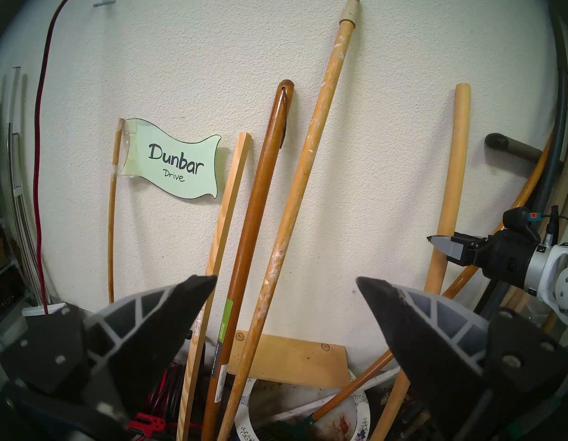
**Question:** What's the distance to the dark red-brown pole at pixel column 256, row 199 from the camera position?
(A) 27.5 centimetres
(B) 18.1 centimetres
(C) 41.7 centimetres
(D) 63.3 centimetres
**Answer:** (C)

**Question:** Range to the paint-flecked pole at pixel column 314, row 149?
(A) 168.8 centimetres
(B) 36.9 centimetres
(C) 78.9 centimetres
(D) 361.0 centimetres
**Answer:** (B)

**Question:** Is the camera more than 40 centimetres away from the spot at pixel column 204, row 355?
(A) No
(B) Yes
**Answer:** (B)

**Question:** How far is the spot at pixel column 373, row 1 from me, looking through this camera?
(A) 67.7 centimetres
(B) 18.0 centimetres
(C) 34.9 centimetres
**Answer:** (C)

